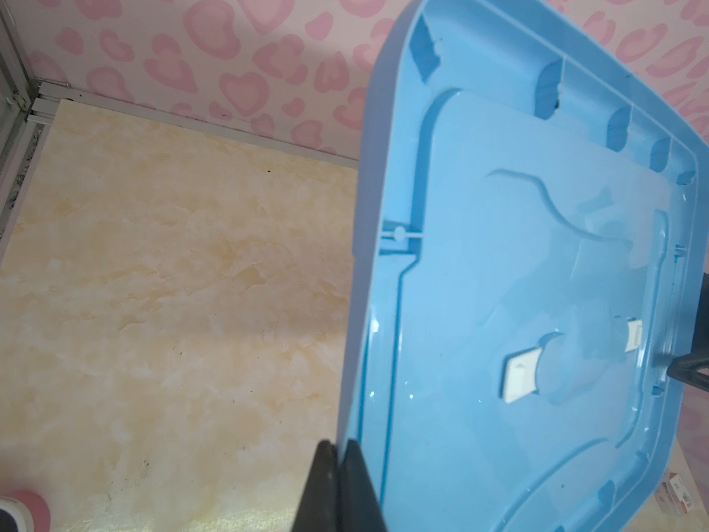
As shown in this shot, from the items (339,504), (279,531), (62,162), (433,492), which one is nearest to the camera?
(339,504)

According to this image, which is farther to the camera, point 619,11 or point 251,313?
point 619,11

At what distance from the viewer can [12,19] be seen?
383 mm

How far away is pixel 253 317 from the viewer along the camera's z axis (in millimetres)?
431

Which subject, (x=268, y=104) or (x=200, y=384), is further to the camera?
(x=268, y=104)

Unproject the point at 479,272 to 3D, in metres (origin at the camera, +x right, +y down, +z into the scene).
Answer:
(0.047, 0.002, 0.131)

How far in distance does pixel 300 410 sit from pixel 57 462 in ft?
0.79

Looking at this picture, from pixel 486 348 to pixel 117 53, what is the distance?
563mm

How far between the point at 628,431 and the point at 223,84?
0.58 metres

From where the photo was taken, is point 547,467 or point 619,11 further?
point 619,11

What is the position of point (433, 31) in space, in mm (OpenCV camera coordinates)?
(24, -68, 106)

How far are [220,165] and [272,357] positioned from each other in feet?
0.92

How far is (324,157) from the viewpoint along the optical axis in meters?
0.60

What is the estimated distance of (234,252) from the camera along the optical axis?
1.491 feet

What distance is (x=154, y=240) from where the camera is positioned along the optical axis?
0.41m

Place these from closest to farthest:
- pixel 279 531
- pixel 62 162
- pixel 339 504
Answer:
pixel 339 504 → pixel 279 531 → pixel 62 162

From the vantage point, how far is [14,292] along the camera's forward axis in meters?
0.33

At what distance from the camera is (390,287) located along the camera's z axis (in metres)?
0.11

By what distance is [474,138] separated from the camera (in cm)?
12.2

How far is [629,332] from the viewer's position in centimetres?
23.0

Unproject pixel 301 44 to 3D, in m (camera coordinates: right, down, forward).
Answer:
(-0.074, -0.283, 0.456)

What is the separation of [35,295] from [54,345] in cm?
5.7

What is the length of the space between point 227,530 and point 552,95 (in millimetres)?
429
